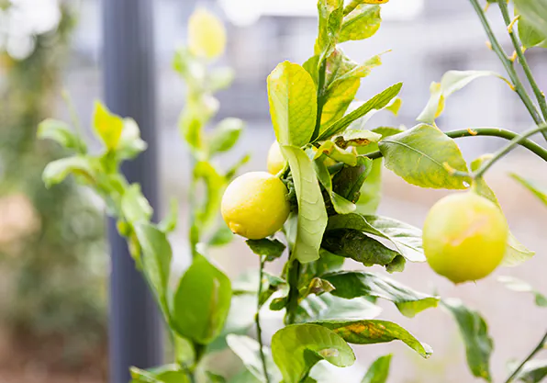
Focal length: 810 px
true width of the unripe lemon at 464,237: 6 cm
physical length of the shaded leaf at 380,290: 11 cm
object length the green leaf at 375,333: 10 cm
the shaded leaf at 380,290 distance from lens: 72 cm
